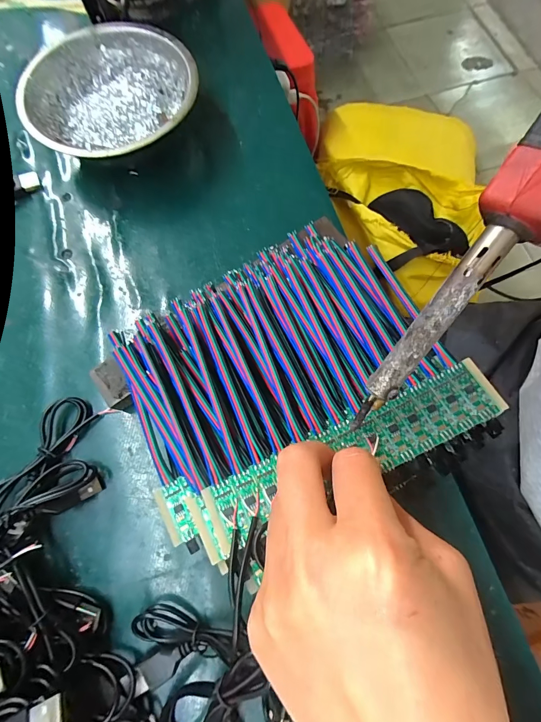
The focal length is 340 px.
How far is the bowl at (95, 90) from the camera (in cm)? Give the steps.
Edge pixels: (16, 90), (198, 90)
Real size: about 14.5 cm
Size in pixels = 198 - 16 = 182 px
Distance from the camera = focal length * real size / size in pixels = 340 * 14.5 / 182 = 27.1 cm
